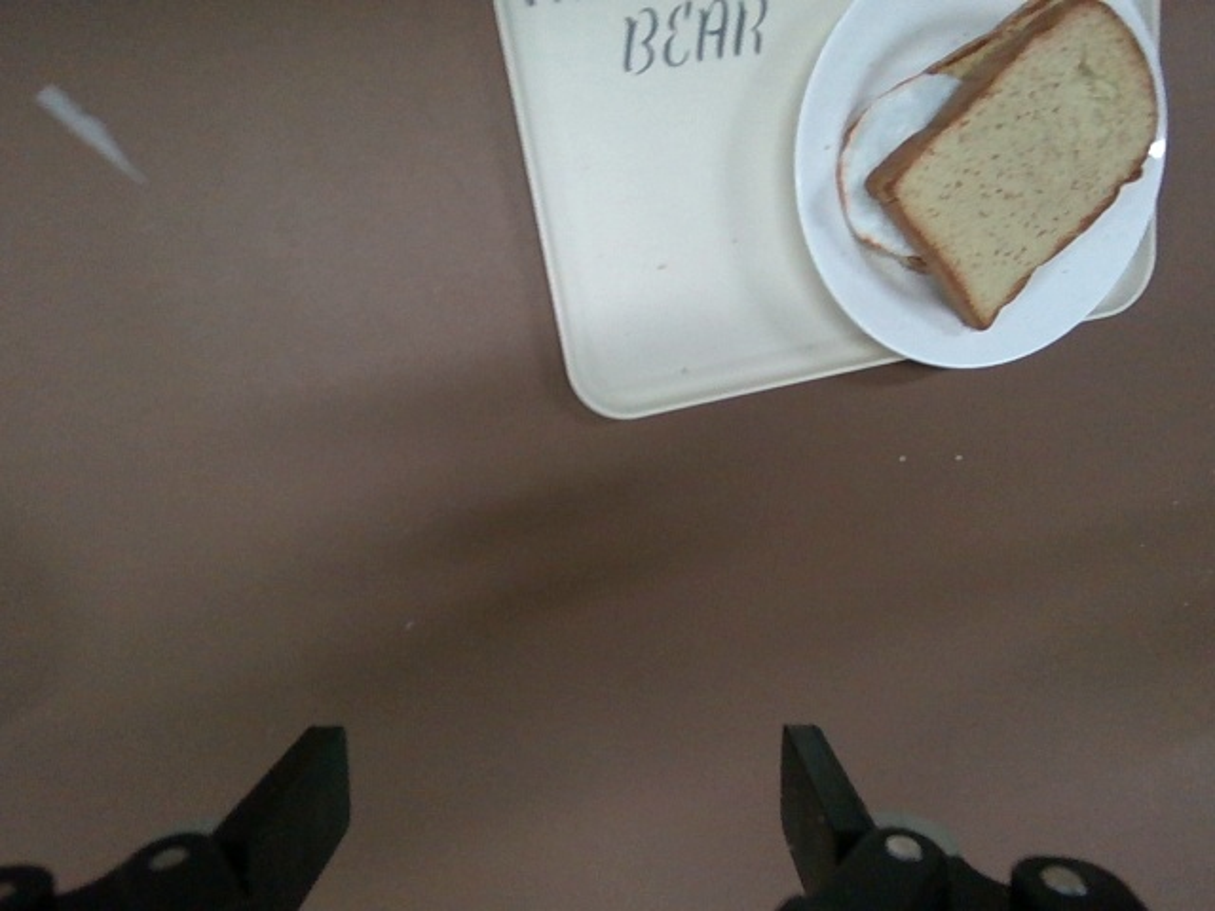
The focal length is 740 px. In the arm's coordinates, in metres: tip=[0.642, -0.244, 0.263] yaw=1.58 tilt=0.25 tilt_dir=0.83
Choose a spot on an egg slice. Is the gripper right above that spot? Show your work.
Egg slice: pixel (900, 112)
Spot straight below the gripper: (508, 459)
Gap right in the image ≈ 0.224 m
Gap up in the image ≈ 0.184 m
Image right, in the arm's axes = (cos(yaw), sin(yaw)) = (cos(1.58), sin(1.58)) = (-0.009, 1.000)
Image up, in the arm's axes = (-sin(yaw), cos(yaw)) = (-1.000, -0.009)
Move = gap right × image right + gap up × image up = 0.224 × (-0.009, 1.000) + 0.184 × (-1.000, -0.009) = (-0.186, 0.222) m
Target = tip + move = (0.642, -0.244) + (-0.186, 0.222) = (0.456, -0.022) m
Length of the move = √((-0.186)² + 0.222²) = 0.290 m
Lined up (within 0.02 m)? 0.290 ≥ 0.02, so no
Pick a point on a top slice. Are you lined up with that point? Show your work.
Top slice: pixel (1031, 150)
Spot straight below the gripper: (508, 459)
Gap right in the image ≈ 0.279 m
Gap up in the image ≈ 0.159 m
Image right, in the arm's axes = (cos(yaw), sin(yaw)) = (cos(1.58), sin(1.58)) = (-0.009, 1.000)
Image up, in the arm's axes = (-sin(yaw), cos(yaw)) = (-1.000, -0.009)
Move = gap right × image right + gap up × image up = 0.279 × (-0.009, 1.000) + 0.159 × (-1.000, -0.009) = (-0.162, 0.278) m
Target = tip + move = (0.642, -0.244) + (-0.162, 0.278) = (0.480, 0.034) m
Length of the move = √((-0.162)² + 0.278²) = 0.322 m
Lined up (within 0.02 m)? 0.322 ≥ 0.02, so no
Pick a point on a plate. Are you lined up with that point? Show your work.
Plate: pixel (883, 42)
Spot straight below the gripper: (508, 459)
Gap right in the image ≈ 0.215 m
Gap up in the image ≈ 0.221 m
Image right, in the arm's axes = (cos(yaw), sin(yaw)) = (cos(1.58), sin(1.58)) = (-0.009, 1.000)
Image up, in the arm's axes = (-sin(yaw), cos(yaw)) = (-1.000, -0.009)
Move = gap right × image right + gap up × image up = 0.215 × (-0.009, 1.000) + 0.221 × (-1.000, -0.009) = (-0.223, 0.213) m
Target = tip + move = (0.642, -0.244) + (-0.223, 0.213) = (0.419, -0.031) m
Length of the move = √((-0.223)² + 0.213²) = 0.308 m
Lined up (within 0.02 m)? 0.308 ≥ 0.02, so no
